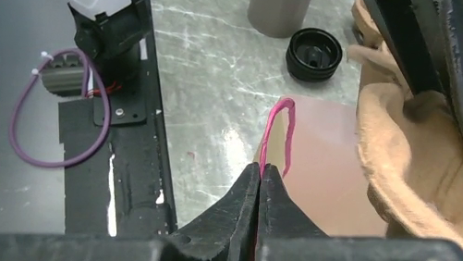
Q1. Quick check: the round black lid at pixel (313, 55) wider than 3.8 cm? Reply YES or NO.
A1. YES

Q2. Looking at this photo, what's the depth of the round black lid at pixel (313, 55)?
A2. 24.2 in

